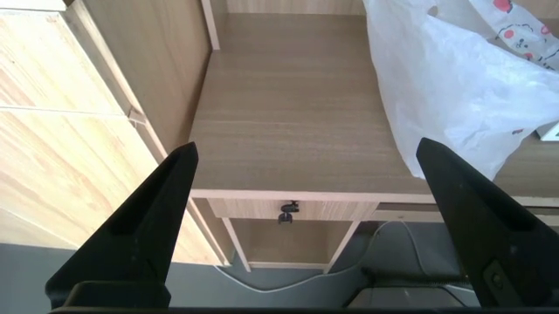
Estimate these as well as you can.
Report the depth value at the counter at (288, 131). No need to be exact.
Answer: Depth: 0.48 m.
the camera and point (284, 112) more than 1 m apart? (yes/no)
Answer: no
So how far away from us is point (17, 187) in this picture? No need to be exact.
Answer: That's 0.57 m.
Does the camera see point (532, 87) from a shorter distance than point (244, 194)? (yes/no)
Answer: yes
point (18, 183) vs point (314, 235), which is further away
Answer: Point (314, 235) is the farther one.
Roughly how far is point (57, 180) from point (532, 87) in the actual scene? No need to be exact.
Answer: Around 0.71 m.
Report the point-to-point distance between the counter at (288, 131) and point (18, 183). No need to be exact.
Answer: Best guess: 0.52 m.
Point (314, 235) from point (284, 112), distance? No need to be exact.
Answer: About 0.61 m.
